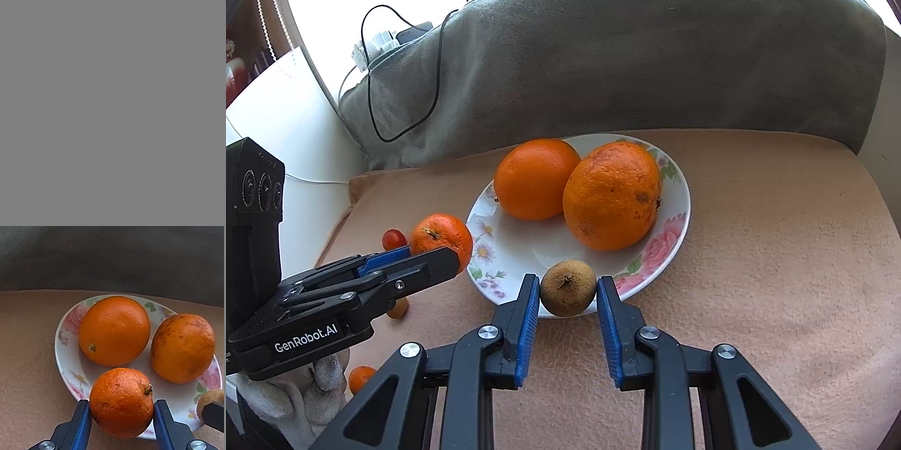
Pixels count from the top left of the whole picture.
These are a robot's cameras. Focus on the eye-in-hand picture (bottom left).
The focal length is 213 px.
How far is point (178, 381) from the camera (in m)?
0.202
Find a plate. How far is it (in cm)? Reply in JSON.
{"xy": [66, 360], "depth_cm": 17.6}
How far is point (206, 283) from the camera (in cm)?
31.3
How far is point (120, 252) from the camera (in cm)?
22.6
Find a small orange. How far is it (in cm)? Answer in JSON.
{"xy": [121, 402], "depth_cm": 10.3}
